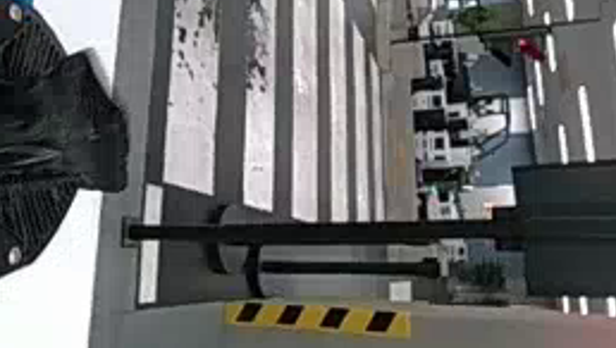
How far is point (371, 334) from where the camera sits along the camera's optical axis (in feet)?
7.043

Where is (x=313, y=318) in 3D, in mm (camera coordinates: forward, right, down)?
(2217, 15, 593)

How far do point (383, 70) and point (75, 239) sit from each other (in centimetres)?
673.1

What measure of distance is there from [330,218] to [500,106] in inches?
313.47

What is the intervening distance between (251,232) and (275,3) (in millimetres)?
2024

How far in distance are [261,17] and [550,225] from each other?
2.059 meters

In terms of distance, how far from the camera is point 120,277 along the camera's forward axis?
164.9 cm

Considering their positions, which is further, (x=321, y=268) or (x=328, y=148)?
(x=328, y=148)

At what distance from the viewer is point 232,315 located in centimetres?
229.9

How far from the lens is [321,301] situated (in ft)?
8.379

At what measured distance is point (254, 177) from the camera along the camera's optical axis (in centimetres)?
272.8

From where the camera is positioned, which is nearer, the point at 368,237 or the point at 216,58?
the point at 368,237

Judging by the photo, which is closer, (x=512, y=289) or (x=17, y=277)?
(x=17, y=277)

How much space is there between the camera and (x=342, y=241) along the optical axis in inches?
60.57

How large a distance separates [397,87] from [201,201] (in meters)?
5.777

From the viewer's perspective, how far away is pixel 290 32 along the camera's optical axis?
11.195 ft

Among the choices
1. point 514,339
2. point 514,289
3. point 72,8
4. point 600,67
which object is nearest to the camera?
point 72,8

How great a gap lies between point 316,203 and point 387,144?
11.345 ft

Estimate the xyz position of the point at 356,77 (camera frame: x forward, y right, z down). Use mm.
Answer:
(5425, 491, -1011)

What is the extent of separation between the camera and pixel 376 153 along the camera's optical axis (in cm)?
621.5

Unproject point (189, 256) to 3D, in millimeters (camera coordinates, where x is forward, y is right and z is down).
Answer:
(2083, -481, 331)

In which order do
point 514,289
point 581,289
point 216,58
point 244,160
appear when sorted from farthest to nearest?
point 514,289 → point 244,160 → point 216,58 → point 581,289

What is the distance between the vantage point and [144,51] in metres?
1.816
